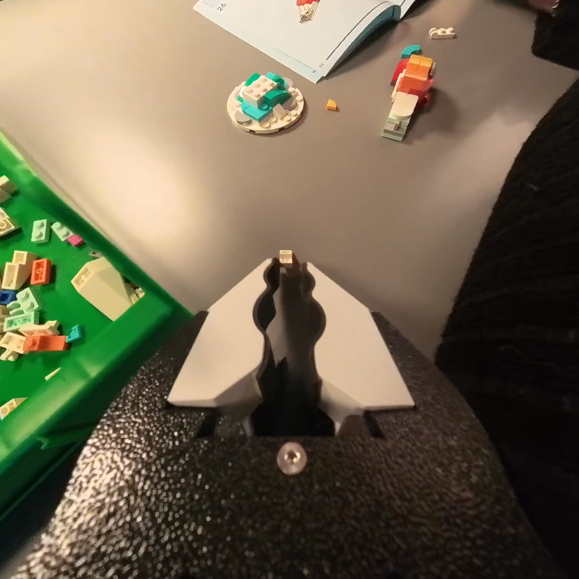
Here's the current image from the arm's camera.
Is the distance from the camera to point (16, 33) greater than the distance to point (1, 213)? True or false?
true
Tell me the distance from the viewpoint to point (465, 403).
6.4 centimeters
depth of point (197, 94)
21.3 centimeters
